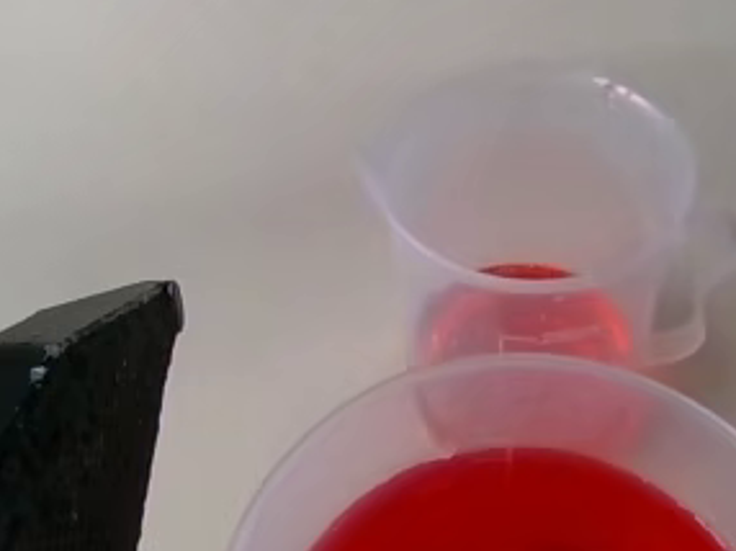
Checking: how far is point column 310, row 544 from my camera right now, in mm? 181 mm
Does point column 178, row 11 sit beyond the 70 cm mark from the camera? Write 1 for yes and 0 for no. 0
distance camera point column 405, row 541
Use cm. 19.6 cm
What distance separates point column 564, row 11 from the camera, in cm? 41.1 cm
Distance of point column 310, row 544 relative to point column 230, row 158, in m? 0.203 m
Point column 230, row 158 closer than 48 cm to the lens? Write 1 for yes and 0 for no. 1
